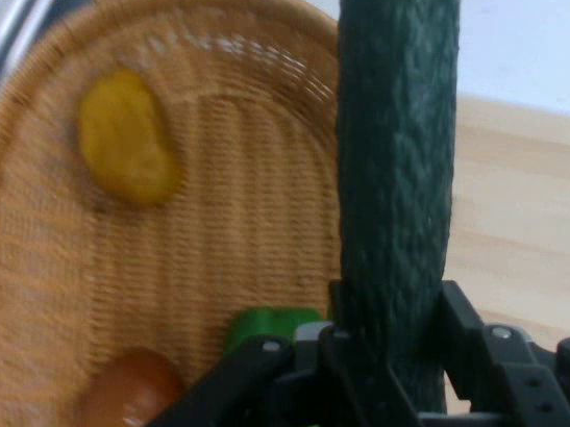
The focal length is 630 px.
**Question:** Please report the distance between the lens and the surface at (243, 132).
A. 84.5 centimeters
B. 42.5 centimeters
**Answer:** B

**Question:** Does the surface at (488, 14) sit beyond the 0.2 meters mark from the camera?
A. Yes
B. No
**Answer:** A

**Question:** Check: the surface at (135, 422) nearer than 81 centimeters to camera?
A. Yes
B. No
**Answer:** A

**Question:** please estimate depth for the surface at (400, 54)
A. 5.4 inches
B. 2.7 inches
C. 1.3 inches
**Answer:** A

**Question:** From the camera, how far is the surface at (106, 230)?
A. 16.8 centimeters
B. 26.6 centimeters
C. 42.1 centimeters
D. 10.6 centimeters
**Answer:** C

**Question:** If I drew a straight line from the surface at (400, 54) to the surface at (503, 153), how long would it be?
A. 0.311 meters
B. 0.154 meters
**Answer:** A

